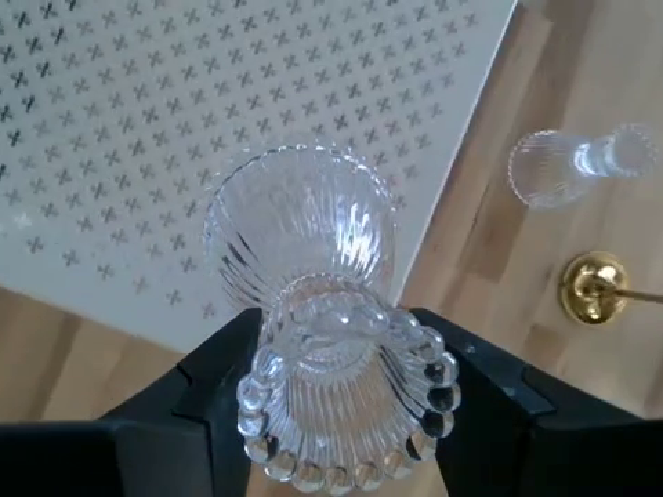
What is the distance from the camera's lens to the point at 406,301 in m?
0.392

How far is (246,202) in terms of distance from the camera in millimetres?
127

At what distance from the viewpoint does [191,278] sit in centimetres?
20.2

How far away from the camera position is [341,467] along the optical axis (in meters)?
0.082

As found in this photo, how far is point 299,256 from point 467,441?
2.27 inches

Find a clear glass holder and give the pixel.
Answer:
(319,296)

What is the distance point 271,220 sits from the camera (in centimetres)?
12.1

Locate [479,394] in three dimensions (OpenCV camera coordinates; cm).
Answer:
(2.3, 2.3, 7.2)

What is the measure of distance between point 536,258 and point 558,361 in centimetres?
9.8

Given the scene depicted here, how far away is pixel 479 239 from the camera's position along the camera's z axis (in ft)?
1.319

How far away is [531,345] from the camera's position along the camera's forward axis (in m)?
0.417

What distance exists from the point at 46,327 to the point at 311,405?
334mm

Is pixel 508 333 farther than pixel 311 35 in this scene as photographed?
Yes

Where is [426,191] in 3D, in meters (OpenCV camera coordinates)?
(0.046, -0.028, 0.225)

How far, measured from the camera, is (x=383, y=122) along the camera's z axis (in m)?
0.221

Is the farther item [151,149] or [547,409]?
[151,149]

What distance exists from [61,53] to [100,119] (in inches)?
1.29

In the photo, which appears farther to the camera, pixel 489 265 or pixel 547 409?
pixel 489 265
